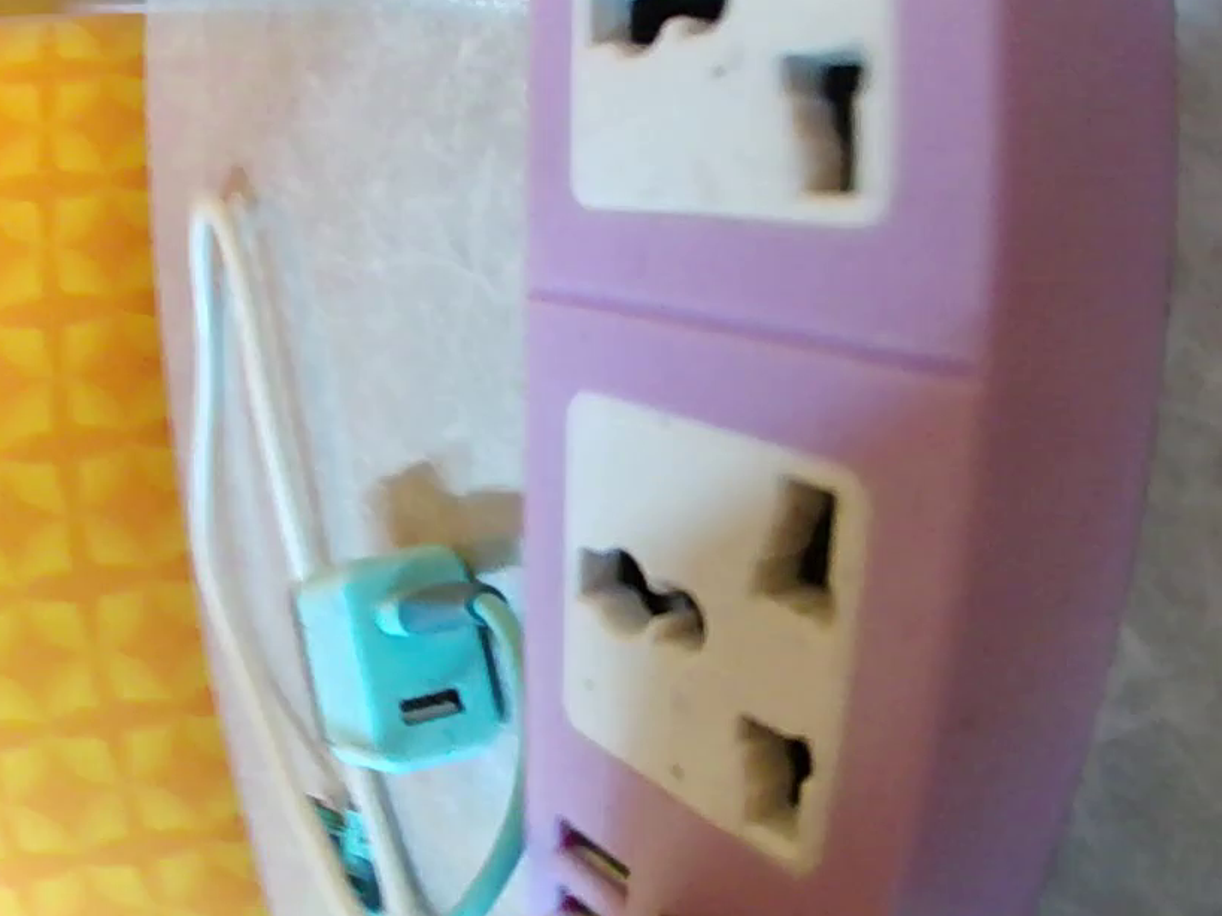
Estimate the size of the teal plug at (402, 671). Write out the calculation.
Actual size ≈ 3.9 cm
Edge pixels: (377, 557), (424, 765)
Size in the image = sqrt((424 - 377)^2 + (765 - 557)^2) = 213 px
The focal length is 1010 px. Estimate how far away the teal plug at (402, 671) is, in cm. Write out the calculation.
Distance from the camera = focal length * actual size / size in the image = 1010 * 3.9 / 213 = 18.5 cm
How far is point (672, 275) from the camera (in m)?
0.075
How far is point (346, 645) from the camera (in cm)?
17.5
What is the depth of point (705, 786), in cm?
7.9
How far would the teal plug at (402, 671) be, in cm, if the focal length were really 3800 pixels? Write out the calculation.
Distance from the camera = focal length * actual size / size in the image = 3800 * 3.9 / 213 = 69.6 cm
